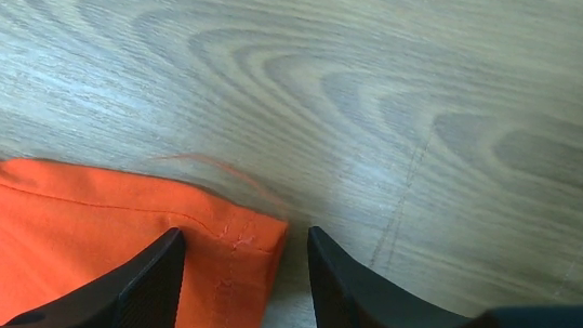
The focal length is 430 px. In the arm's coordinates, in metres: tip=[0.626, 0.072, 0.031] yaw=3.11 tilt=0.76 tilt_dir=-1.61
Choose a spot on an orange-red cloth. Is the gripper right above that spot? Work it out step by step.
Orange-red cloth: pixel (15, 233)
Where the gripper would land: (244, 235)
Error right in the image ≈ -0.082 m
Error up in the image ≈ 0.001 m
Image right, in the arm's axes = (cos(yaw), sin(yaw)) = (cos(3.11), sin(3.11)) = (-1.000, 0.032)
Image up, in the arm's axes = (-sin(yaw), cos(yaw)) = (-0.032, -1.000)
Move = error right * image right + error up * image up = -0.082 * (-1.000, 0.032) + 0.001 * (-0.032, -1.000) = (0.082, -0.004) m
Target = tip + move = (0.626, 0.072) + (0.082, -0.004) = (0.708, 0.068) m
Distance to move = sqrt(0.082^2 + (-0.004)^2) = 0.082 m
Lined up (within 0.02 m)? 0.082 >= 0.02, so no
